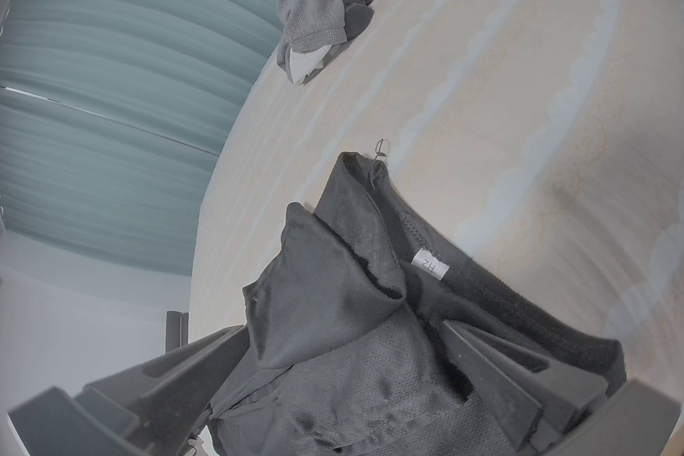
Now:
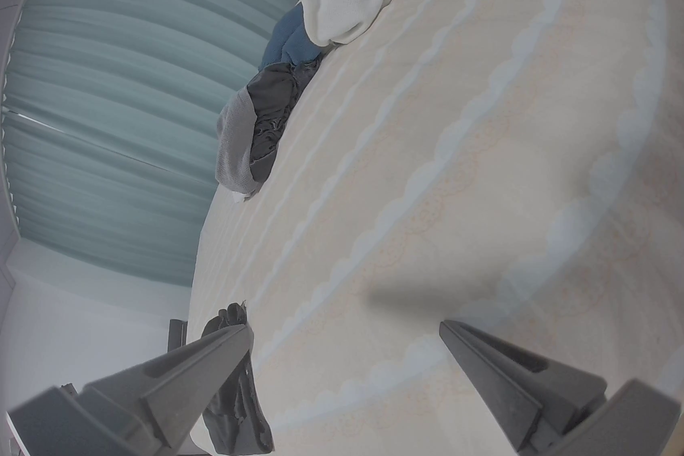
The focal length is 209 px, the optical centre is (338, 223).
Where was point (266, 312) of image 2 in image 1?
[494, 91]
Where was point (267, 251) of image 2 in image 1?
[433, 45]
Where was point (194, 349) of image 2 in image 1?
on the gripper
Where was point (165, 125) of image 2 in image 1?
[166, 87]
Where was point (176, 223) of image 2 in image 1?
[174, 202]
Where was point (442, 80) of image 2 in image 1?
out of view
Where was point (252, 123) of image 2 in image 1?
out of view
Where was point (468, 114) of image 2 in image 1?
out of view
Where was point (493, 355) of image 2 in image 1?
on the gripper
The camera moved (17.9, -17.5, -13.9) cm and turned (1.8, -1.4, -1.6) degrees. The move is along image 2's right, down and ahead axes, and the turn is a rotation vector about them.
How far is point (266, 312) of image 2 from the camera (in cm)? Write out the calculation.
Match in image 1: (494, 91)
Lens distortion: too large to triangulate
Depth by eye ≈ 22.9 cm
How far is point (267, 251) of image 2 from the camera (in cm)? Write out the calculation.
Match in image 1: (433, 45)
Lens distortion: too large to triangulate
Depth by eye ≈ 27.1 cm
